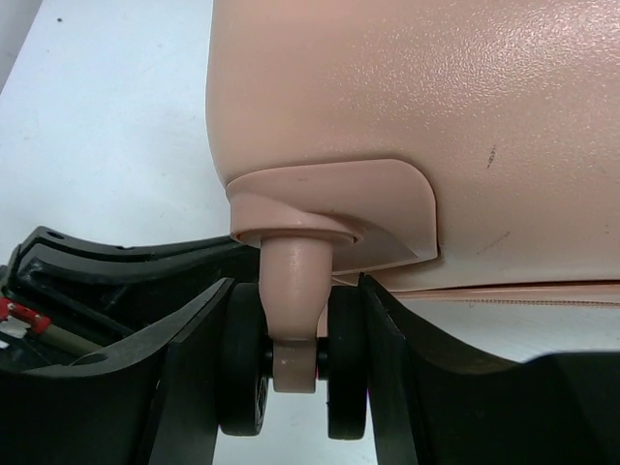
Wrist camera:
<question>How far from the camera would you say the surface at x=151, y=158 is? Report lengths in centimetres.</question>
<answer>41.3 cm</answer>
<question>Which one is less deep in the scene, the surface at x=0, y=329 or the surface at x=249, y=386?</question>
<answer>The surface at x=249, y=386</answer>
<question>Estimate the distance from the camera to the surface at x=467, y=78. Report lengths in centimetres.</question>
<answer>10.0 cm</answer>
